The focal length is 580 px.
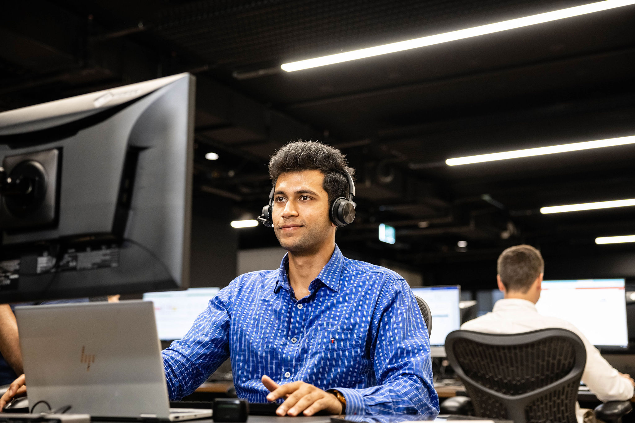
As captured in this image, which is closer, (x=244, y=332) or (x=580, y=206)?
(x=244, y=332)

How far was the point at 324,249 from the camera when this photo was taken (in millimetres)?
1596

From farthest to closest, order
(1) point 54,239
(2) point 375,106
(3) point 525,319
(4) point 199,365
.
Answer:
(2) point 375,106
(3) point 525,319
(4) point 199,365
(1) point 54,239

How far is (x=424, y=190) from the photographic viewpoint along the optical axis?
8.12 metres

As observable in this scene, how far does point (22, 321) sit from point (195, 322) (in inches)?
23.2

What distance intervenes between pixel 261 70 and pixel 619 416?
2884 mm

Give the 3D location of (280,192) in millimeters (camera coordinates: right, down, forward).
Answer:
(-99, -52, 1567)

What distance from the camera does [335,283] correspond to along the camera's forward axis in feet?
4.91

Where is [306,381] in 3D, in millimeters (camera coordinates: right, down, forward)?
(-26, 406, 1397)

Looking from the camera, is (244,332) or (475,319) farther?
(475,319)

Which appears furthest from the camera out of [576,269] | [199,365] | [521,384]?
[576,269]

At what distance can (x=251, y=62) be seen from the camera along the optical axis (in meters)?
3.97

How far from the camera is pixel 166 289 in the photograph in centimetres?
88

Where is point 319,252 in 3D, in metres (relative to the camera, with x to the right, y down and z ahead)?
(0.01, 0.11, 1.59)

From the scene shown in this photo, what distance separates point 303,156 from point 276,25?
2.09 m

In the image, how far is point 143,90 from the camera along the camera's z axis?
96cm

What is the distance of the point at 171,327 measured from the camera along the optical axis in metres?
3.73

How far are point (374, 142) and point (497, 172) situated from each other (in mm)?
1777

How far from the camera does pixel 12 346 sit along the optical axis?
1848mm

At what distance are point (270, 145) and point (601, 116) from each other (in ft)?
9.52

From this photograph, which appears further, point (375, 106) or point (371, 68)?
point (375, 106)

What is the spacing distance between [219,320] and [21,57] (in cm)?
296

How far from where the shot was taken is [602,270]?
12.9m
